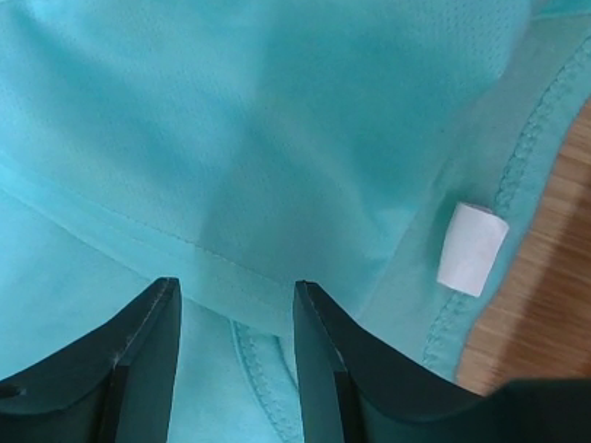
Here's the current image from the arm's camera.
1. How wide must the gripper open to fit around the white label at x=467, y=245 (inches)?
0.6
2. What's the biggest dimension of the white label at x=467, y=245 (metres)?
0.025
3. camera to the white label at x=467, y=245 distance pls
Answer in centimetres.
16.1
